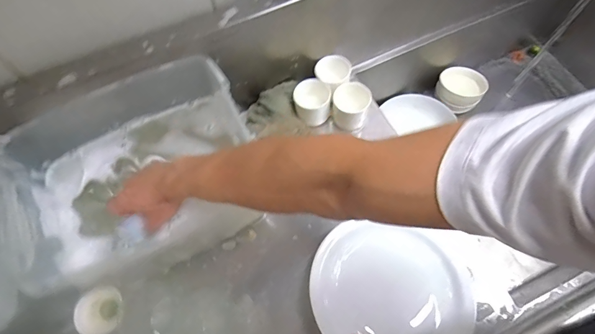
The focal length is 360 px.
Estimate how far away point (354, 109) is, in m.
0.63
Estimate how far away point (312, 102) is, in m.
0.64
